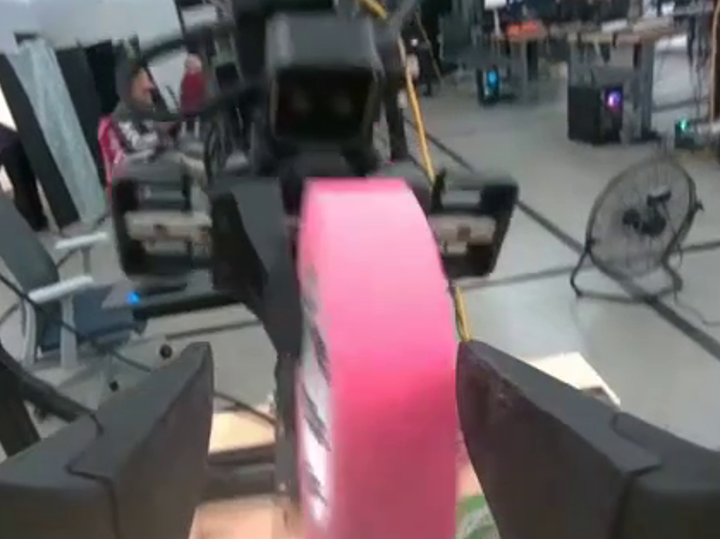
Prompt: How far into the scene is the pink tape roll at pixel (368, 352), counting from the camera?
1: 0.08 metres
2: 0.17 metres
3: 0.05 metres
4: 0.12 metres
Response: 4

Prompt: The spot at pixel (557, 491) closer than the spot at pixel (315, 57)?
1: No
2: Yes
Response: 2

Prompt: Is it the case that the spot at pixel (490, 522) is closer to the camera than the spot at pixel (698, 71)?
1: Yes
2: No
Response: 1

